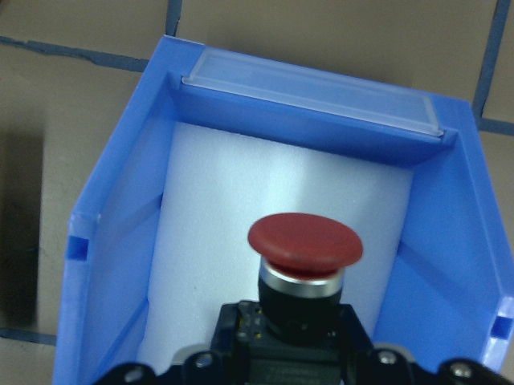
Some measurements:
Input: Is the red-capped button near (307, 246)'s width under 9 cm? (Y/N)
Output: Y
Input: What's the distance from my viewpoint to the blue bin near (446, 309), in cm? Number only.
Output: 21
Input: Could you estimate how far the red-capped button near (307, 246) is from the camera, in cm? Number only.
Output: 13
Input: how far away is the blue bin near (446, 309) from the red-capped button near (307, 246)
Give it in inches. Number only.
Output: 5
